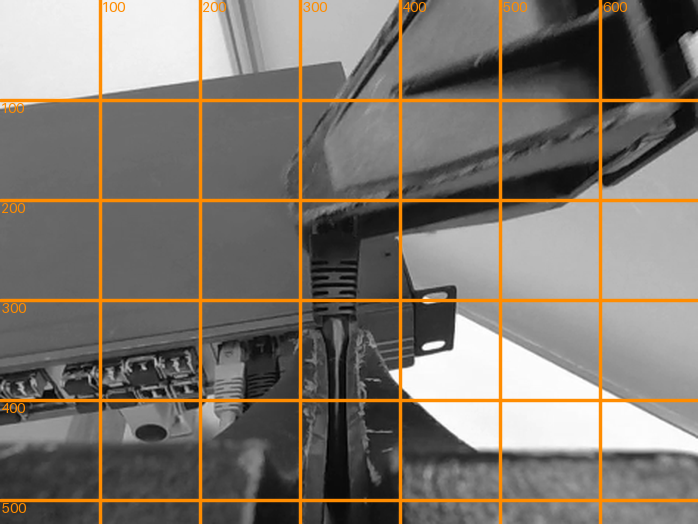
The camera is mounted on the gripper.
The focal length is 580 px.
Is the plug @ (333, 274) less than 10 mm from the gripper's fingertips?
No
